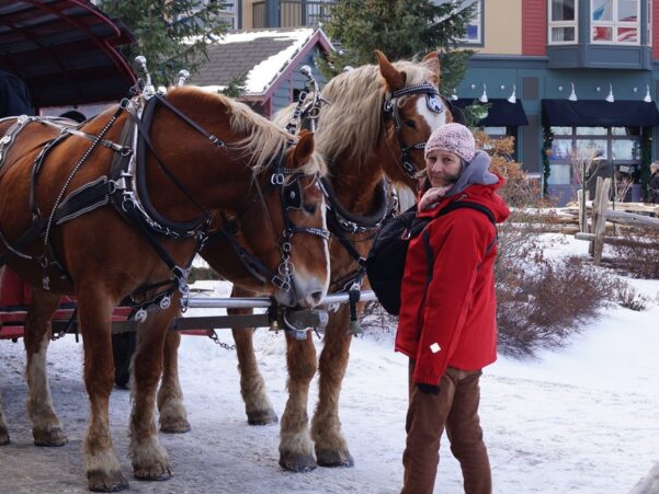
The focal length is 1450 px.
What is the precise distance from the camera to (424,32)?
22621mm

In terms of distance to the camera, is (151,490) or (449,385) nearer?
(449,385)

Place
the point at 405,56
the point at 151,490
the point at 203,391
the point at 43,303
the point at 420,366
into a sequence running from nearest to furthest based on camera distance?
the point at 420,366, the point at 151,490, the point at 43,303, the point at 203,391, the point at 405,56

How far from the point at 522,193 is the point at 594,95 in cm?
2669

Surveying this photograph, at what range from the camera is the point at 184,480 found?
8.13 m

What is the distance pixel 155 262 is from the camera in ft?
26.0

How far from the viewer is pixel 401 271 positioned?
6693 mm

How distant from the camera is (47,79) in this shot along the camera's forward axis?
11.9m

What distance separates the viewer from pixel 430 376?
624 centimetres

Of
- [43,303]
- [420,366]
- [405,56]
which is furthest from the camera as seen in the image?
[405,56]

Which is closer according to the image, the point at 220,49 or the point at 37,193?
the point at 37,193

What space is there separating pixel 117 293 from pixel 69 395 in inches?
131

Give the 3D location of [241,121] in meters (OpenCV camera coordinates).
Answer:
(-0.48, -0.68, 7.84)

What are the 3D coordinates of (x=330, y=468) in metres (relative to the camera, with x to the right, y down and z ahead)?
(0.01, 1.30, 8.55)

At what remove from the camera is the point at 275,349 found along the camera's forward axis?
13.2m

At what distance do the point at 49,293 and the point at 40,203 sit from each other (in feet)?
3.09

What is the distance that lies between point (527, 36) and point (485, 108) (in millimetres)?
23083

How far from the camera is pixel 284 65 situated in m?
23.8

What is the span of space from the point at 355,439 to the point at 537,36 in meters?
37.0

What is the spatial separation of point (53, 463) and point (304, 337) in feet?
5.55

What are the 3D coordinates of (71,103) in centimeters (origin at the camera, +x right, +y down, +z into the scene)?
(-211, -118, 1181)

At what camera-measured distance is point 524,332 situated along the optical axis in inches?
657

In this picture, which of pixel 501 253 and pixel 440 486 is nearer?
pixel 440 486
